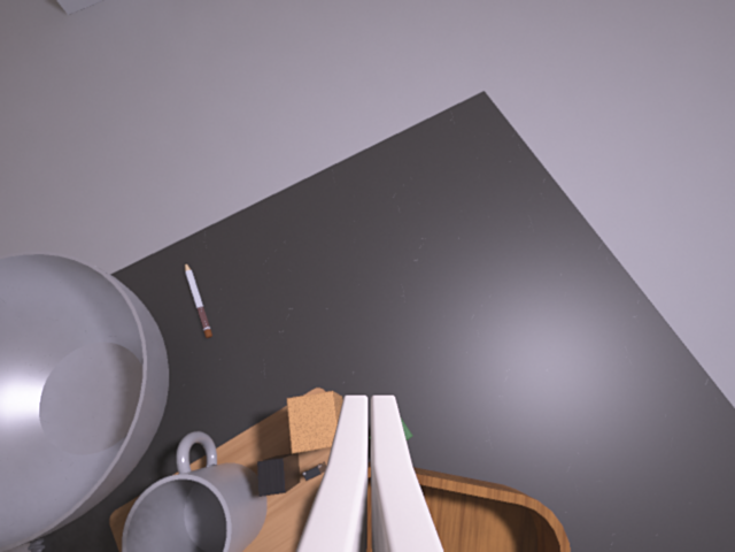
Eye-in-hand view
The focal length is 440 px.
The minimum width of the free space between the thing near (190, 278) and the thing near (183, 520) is 111 mm.
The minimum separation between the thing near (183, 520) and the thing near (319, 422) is 59 mm.
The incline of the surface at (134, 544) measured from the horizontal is 90 deg.
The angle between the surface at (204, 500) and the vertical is 90 deg.
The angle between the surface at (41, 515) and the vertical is 25 deg.
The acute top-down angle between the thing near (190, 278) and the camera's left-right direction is 66 deg.
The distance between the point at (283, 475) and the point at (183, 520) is 137 mm.
